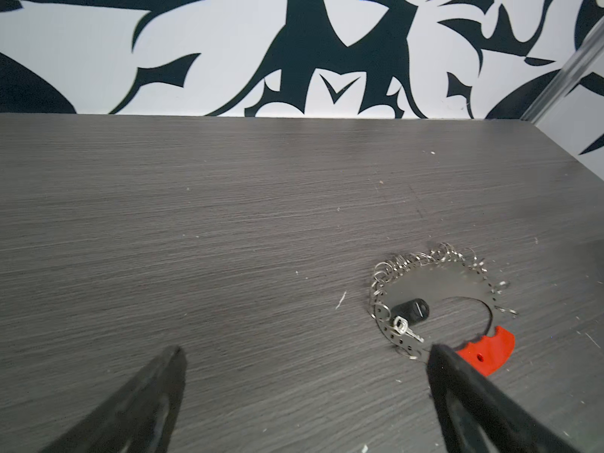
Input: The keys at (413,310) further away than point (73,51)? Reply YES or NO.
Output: NO
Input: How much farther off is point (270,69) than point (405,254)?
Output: 10 centimeters
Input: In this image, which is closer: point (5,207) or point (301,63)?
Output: Point (5,207)
